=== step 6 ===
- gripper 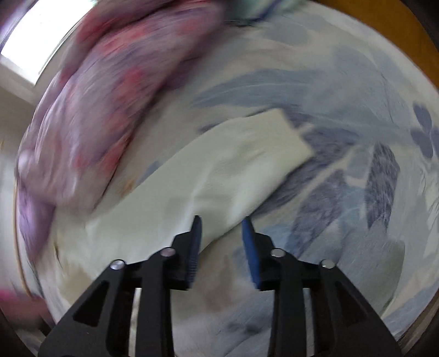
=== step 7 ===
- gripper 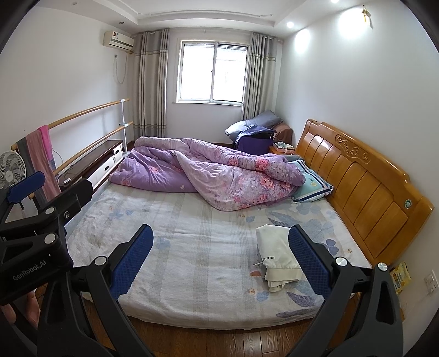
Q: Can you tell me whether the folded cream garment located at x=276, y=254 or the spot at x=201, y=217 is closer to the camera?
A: folded cream garment located at x=276, y=254
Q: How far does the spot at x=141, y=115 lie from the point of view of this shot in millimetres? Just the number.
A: 3137
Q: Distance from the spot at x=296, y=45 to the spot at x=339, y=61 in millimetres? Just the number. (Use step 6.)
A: 129
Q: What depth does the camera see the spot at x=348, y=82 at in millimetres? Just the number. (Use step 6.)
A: 258
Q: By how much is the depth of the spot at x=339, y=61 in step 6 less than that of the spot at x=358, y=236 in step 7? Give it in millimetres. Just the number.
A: 614
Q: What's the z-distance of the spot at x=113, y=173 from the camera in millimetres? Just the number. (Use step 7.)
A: 1307
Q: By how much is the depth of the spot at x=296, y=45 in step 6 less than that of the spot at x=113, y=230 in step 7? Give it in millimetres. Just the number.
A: 555
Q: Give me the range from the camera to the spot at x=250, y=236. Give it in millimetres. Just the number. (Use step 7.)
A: 1001
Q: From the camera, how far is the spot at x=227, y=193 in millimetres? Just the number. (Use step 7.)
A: 1221
